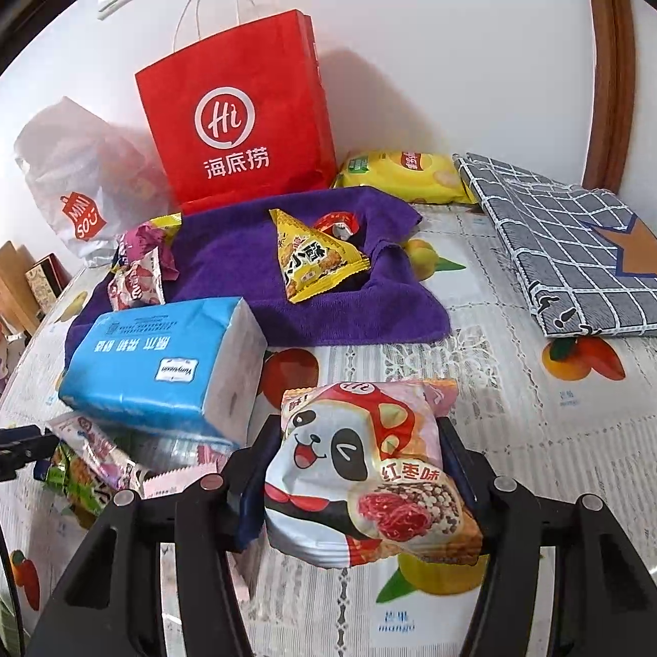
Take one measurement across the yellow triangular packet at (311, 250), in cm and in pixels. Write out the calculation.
Physical span ~ 5.5 cm
Edge pixels: (278, 258), (349, 242)
Span in the image = sqrt((349 - 278)**2 + (258 - 242)**2) = 73 px
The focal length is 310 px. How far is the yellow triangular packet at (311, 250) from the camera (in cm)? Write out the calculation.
Distance = focal length * physical span / span in the image = 310 * 5.5 / 73 = 23.4 cm
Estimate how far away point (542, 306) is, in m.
0.204
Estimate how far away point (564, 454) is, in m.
0.153
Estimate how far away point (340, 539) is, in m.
0.065
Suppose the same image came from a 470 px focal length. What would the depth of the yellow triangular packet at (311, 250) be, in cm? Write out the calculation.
Distance = focal length * physical span / span in the image = 470 * 5.5 / 73 = 35.4 cm
